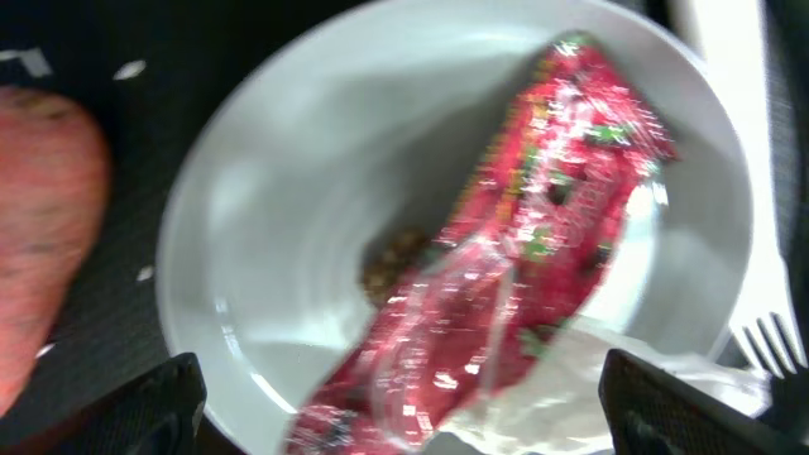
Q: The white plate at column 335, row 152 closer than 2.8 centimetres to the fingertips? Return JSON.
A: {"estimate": false}
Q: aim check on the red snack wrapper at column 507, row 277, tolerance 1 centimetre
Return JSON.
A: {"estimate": false}
